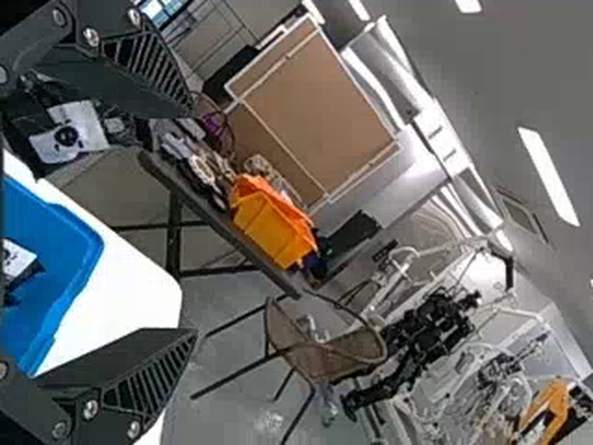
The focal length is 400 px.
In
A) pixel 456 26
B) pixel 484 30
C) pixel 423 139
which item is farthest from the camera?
pixel 423 139

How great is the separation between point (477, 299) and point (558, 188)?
5.350 ft

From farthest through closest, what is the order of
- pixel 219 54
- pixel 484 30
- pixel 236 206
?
pixel 219 54 > pixel 484 30 > pixel 236 206

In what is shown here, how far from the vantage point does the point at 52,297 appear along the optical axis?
45.6 centimetres

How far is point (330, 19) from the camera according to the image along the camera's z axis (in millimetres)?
5705

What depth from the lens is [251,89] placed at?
3.376 meters

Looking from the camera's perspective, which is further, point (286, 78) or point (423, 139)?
point (423, 139)

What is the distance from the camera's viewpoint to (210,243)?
2534 mm

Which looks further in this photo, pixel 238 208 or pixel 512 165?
pixel 512 165

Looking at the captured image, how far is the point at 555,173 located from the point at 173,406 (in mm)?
3564

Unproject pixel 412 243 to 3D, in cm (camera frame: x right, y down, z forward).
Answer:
(149.8, 27.5, 506.7)

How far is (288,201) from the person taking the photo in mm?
1542

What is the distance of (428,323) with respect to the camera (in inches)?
113.09

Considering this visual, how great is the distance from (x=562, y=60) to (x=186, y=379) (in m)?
2.900

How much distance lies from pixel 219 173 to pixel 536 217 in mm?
4472

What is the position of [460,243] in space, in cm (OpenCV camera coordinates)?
(143.4, 18.7, 338.5)

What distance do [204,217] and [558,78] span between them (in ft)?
8.585

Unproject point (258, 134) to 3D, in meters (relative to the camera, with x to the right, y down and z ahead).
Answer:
(-0.316, -0.758, 3.510)

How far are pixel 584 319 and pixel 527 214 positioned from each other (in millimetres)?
2344

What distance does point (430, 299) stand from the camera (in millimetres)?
2836

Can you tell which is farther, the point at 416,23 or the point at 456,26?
the point at 416,23

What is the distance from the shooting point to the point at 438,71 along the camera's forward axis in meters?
4.281

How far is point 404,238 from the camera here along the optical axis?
5.028m
